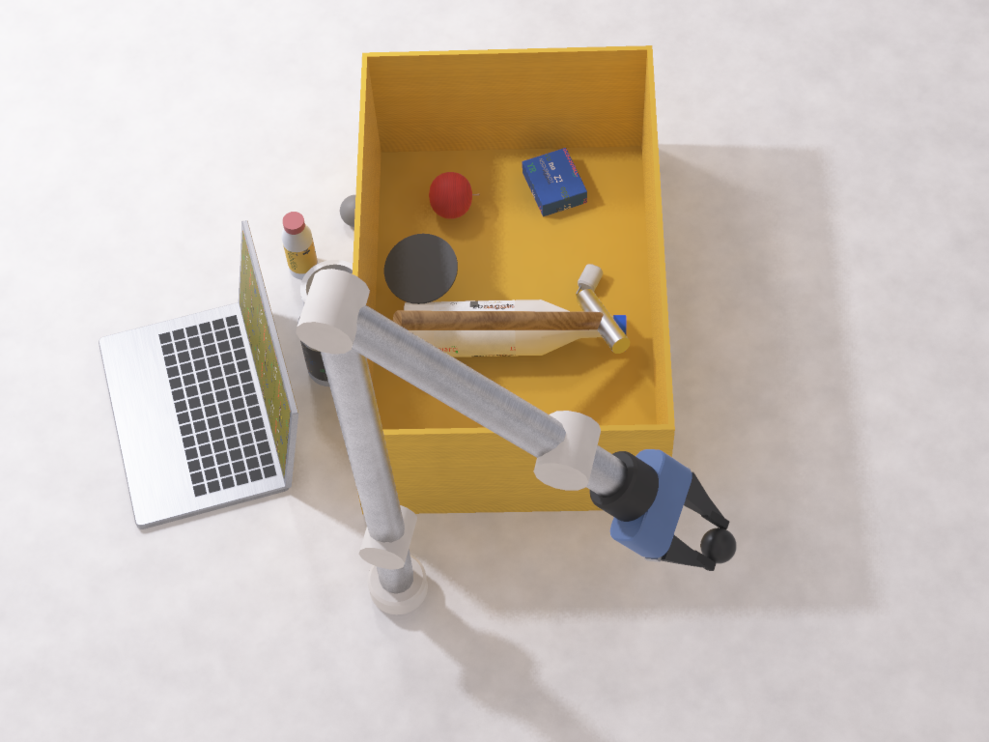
distance the box at (x=554, y=182) to the bottle at (x=297, y=244): 0.4 metres.
camera-to-bottle at (x=297, y=244) distance: 2.5 metres.
the point at (x=453, y=272) distance from lens: 2.5 metres.
the box at (x=554, y=182) z distance from camera: 2.6 metres.
camera-to-coaster at (x=420, y=269) distance: 2.5 metres.
the point at (x=153, y=522) camera depth: 2.4 metres.
